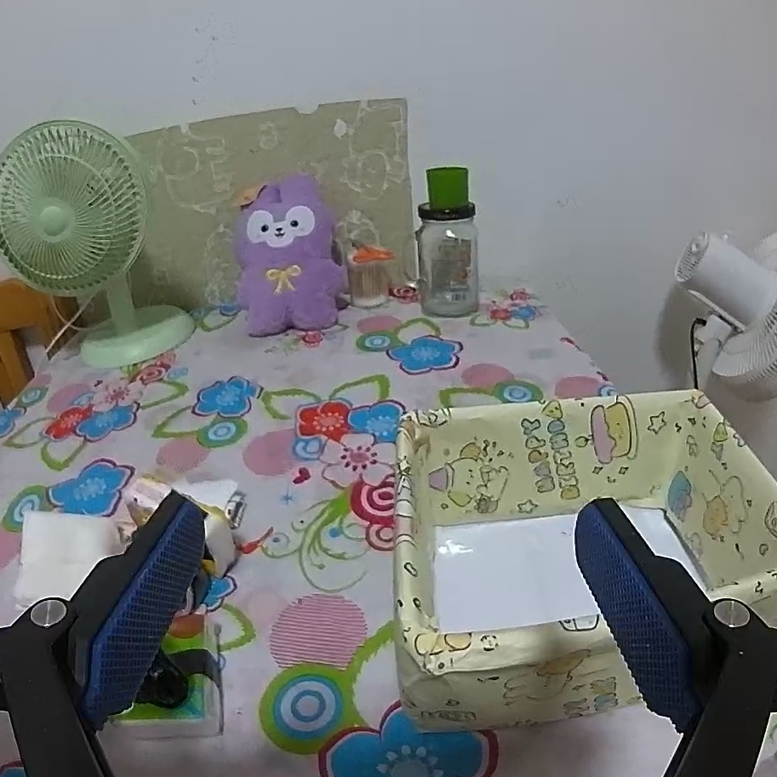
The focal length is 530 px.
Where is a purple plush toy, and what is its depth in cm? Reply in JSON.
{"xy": [290, 283], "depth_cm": 64.0}
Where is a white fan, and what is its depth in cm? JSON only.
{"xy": [773, 299], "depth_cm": 62.2}
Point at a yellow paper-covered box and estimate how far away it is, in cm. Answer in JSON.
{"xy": [669, 453], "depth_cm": 30.5}
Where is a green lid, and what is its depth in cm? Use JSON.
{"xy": [446, 184], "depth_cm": 60.1}
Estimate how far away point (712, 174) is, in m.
0.735
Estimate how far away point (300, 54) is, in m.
0.630
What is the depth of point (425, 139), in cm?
70.0
